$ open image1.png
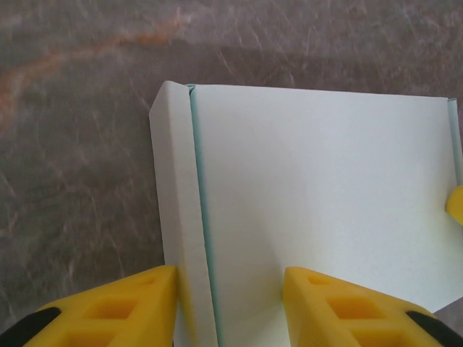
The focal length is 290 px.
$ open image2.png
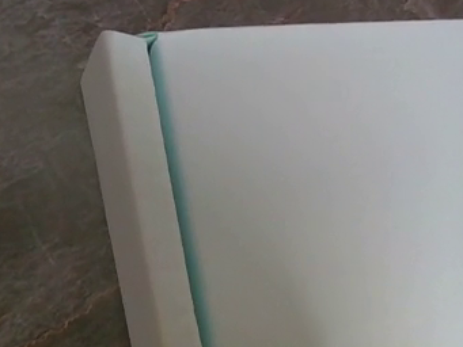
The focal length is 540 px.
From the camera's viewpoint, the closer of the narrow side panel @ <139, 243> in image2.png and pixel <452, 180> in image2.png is the narrow side panel @ <139, 243> in image2.png.
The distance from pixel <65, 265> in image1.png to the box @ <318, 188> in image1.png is 97 millimeters.
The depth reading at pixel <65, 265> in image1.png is 102 millimeters.
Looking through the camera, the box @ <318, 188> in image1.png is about 106 millimeters away.
